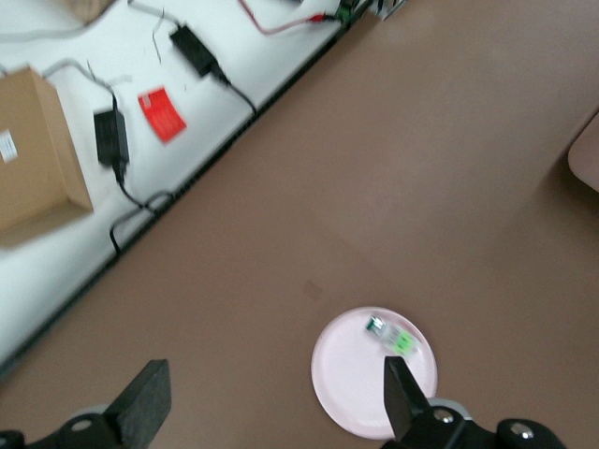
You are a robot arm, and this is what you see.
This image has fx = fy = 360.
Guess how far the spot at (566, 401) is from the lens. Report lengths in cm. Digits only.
53.0
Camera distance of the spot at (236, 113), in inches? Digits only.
26.5
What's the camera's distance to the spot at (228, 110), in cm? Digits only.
67.5
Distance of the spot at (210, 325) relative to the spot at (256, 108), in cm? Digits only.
39.8
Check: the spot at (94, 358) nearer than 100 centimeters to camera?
yes
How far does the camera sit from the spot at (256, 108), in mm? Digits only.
677
